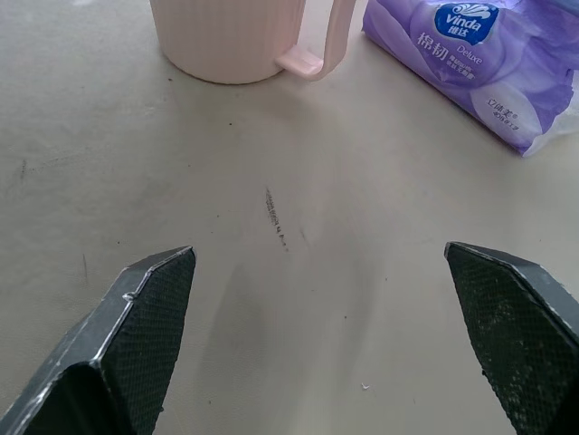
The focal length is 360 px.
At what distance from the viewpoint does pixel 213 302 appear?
127 mm

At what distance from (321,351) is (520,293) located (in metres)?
0.071

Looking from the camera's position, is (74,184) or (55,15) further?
(55,15)

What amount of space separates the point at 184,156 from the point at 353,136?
0.082 metres

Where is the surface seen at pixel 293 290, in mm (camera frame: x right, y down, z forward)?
(3, 27, 134)

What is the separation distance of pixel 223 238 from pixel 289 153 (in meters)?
0.052

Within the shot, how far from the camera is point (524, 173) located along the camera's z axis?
17.8cm

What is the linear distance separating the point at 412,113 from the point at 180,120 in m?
0.121

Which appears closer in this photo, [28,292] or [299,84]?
[28,292]

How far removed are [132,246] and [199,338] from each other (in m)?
0.043

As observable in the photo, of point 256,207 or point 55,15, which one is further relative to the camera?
point 55,15

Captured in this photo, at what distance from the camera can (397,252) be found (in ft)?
0.480

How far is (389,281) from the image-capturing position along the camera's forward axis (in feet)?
0.457

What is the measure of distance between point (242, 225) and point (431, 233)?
80 mm

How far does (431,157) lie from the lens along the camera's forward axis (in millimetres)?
176

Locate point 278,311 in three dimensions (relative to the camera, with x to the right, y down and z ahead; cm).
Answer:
(-0.2, 3.4, 12.9)

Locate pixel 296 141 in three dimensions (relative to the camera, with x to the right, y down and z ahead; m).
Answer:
(0.005, -0.036, 0.169)

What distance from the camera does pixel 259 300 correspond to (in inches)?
5.12

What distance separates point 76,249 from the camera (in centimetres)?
13.1

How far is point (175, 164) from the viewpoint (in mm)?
155

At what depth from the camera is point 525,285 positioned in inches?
2.74
